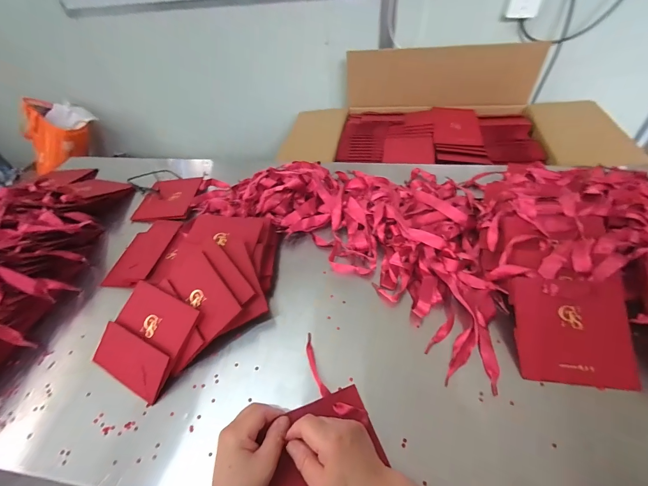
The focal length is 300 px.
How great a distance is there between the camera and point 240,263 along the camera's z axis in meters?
0.504

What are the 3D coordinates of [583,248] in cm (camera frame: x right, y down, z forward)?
(38.2, 0.9, 44.0)

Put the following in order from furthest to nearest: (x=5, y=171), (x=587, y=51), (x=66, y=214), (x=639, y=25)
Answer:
(x=5, y=171) > (x=587, y=51) > (x=639, y=25) > (x=66, y=214)

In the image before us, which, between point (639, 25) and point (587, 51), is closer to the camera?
point (639, 25)

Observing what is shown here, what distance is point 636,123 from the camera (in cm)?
110.5

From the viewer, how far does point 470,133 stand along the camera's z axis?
90.9 centimetres

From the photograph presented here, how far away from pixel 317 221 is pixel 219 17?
130.6cm

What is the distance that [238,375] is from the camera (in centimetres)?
43.7

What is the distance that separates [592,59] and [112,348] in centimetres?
163.6

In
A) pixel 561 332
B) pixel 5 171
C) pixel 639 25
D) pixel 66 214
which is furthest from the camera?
pixel 5 171

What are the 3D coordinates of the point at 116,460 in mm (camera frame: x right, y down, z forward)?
(-262, 275, 378)

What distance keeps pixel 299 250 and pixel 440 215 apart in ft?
0.929

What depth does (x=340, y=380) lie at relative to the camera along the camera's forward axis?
0.438m

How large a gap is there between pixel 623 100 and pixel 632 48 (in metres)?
0.167

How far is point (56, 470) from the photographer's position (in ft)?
1.230

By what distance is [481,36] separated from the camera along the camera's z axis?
0.970 m

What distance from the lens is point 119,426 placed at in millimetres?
403

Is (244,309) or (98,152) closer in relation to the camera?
(244,309)

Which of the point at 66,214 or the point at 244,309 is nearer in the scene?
the point at 244,309

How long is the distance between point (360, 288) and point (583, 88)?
50.43 inches

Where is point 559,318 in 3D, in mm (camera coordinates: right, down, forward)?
(336, 108, 427)

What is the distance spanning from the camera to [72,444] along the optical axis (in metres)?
0.395

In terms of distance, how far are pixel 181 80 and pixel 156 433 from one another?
5.613 ft
